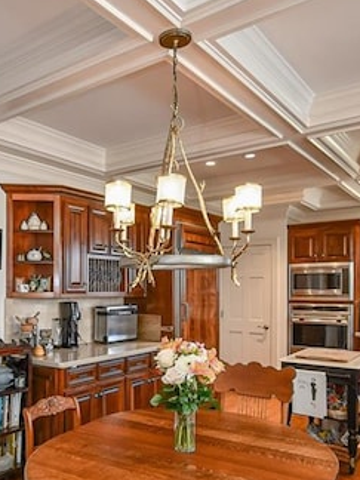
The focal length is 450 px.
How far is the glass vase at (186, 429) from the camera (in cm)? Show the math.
Opposite edges: (184, 412), (184, 453)
True size: about 16.9 cm
Size in the image = 453 - 412 = 41 px
Distance = focal length * true size / size in the image = 450 * 16.9 / 41 = 185.5 cm
